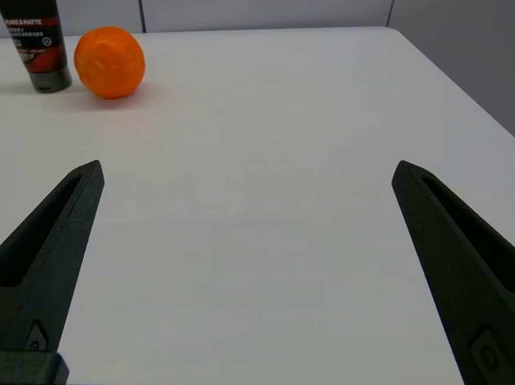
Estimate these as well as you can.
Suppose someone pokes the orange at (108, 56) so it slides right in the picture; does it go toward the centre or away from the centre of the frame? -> toward the centre
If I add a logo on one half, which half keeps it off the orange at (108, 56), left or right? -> right
